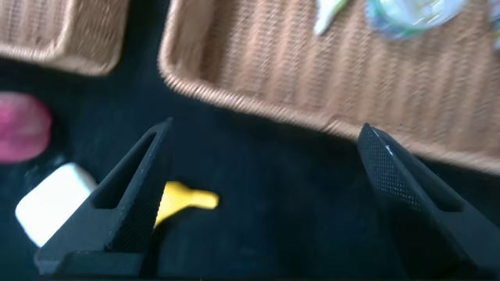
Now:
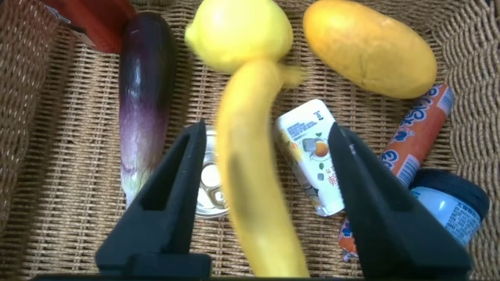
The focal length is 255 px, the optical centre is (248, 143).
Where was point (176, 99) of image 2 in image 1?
out of view
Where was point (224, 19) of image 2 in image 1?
out of view
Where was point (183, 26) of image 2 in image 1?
out of view
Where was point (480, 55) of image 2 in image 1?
out of view
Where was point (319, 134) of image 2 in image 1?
out of view
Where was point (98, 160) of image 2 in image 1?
out of view
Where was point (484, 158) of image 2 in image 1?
out of view
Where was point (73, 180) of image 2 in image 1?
out of view
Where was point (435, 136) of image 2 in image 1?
out of view
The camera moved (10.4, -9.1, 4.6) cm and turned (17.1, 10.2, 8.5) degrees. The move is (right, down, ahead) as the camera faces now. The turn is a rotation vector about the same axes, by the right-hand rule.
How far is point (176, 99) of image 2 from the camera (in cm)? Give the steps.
Same point in image 1: out of view, so can't triangulate
Depth ≈ 23.4 cm
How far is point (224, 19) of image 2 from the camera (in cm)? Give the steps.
Same point in image 1: out of view, so can't triangulate
Depth ≈ 19.2 cm
